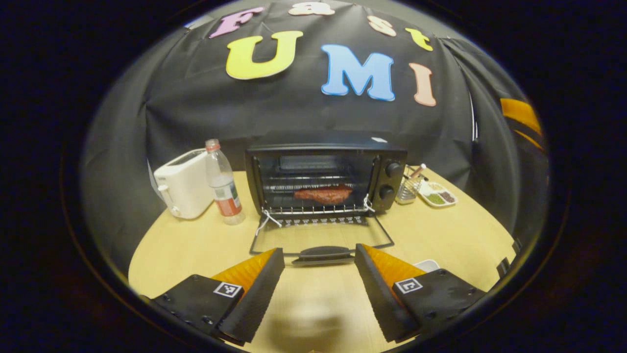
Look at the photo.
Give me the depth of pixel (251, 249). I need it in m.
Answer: 0.294 metres
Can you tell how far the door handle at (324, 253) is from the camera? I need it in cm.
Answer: 25.6 centimetres
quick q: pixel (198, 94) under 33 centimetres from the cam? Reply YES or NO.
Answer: NO
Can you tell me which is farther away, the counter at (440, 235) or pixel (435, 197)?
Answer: pixel (435, 197)
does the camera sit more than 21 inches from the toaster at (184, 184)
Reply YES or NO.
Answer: NO
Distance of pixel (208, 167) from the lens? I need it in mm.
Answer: 294 millimetres
